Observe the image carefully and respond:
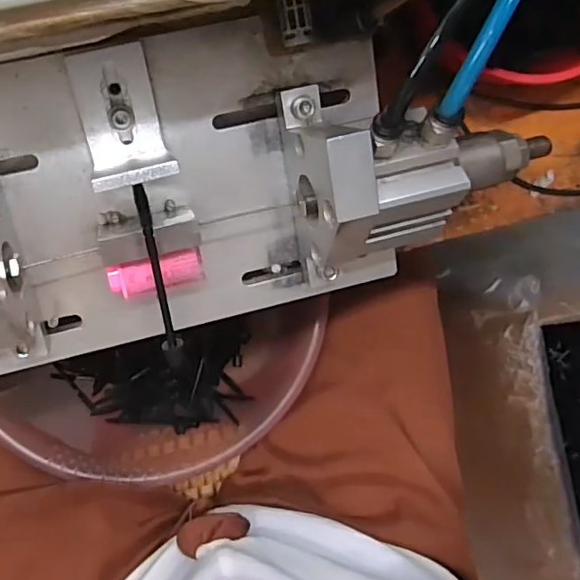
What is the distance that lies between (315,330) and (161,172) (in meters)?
0.33

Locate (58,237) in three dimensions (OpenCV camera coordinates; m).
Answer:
(-0.122, -0.027, 0.270)

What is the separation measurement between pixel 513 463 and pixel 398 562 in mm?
330

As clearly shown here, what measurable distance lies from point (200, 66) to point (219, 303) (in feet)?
0.43

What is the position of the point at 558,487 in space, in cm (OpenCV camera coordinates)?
(28.3, 20.8, 67.9)

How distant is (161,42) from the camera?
0.823ft

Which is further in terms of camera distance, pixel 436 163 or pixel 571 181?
pixel 571 181

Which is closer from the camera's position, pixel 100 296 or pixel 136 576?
pixel 100 296

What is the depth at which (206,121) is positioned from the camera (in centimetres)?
27.3

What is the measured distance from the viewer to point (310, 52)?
10.86 inches

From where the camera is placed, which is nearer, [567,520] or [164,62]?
[164,62]

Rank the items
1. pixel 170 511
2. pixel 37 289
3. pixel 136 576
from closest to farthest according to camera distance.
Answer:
pixel 37 289 → pixel 136 576 → pixel 170 511

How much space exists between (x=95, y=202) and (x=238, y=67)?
102mm

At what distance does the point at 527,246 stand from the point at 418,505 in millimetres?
470

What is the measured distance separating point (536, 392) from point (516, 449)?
71 millimetres

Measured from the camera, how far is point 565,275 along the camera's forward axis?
2.523 feet

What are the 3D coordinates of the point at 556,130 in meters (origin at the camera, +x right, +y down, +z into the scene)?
(0.169, -0.105, 0.371)

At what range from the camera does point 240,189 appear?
0.948 ft

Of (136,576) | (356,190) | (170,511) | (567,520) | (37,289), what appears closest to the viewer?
(356,190)

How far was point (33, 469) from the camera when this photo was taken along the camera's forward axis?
1.449 ft

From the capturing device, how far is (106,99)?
24.7 cm

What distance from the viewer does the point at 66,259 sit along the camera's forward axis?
0.28m

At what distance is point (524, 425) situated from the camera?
0.68 m
